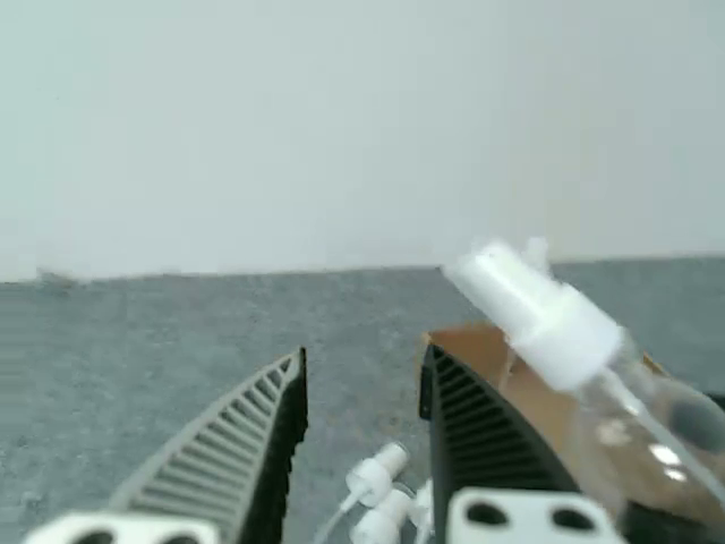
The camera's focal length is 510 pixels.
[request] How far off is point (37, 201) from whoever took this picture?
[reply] 582mm
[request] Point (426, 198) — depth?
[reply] 639mm
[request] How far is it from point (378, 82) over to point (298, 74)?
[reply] 85mm
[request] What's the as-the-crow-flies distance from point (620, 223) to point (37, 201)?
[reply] 719mm
